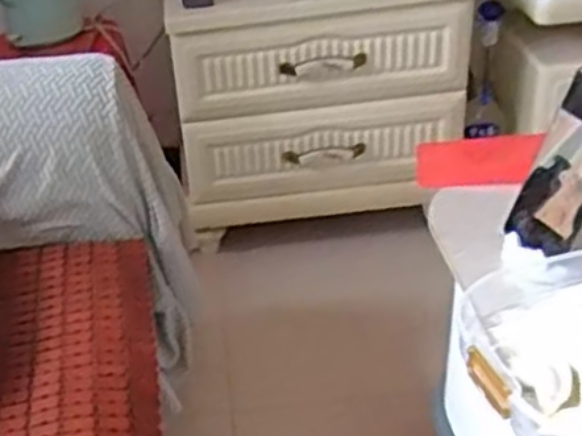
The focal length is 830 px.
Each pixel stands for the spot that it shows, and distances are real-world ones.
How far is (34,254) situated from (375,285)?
78.6 cm

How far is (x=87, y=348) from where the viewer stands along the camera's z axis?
0.84 metres

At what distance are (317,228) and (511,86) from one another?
44.5 cm

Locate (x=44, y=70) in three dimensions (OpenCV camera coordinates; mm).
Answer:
(-323, -194, 1074)

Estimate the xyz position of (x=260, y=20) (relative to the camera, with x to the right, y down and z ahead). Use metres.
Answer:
(-0.058, -0.341, 1.485)

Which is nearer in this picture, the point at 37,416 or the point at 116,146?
the point at 37,416

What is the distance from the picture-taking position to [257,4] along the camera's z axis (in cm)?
148.4

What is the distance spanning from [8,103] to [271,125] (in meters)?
0.63

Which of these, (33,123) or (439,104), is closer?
(33,123)

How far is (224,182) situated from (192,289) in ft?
1.42

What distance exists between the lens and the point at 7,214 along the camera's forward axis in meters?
1.02

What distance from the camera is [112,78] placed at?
1085 millimetres

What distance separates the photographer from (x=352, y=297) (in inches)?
64.51

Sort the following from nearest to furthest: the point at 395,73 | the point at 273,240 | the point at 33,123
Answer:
the point at 33,123 → the point at 395,73 → the point at 273,240

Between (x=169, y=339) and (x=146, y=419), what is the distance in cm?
39.4

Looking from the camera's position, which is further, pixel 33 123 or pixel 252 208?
pixel 252 208

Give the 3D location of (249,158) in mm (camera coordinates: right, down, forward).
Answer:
(-82, -111, 1597)

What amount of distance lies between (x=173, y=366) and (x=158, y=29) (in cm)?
86.4

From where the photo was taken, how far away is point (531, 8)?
5.084ft

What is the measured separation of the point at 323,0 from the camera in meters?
1.48

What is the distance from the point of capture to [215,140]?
5.166 ft

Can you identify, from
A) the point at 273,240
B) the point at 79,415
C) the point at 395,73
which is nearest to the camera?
the point at 79,415

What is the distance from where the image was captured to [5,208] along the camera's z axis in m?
1.01
